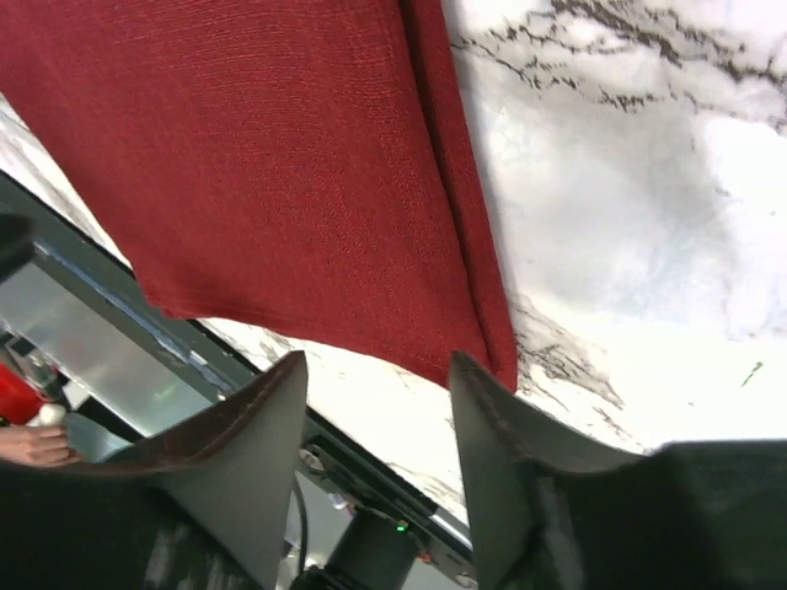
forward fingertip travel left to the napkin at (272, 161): 7.9 centimeters
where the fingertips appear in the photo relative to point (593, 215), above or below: below
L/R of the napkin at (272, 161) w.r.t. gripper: left
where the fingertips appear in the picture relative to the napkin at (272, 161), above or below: below
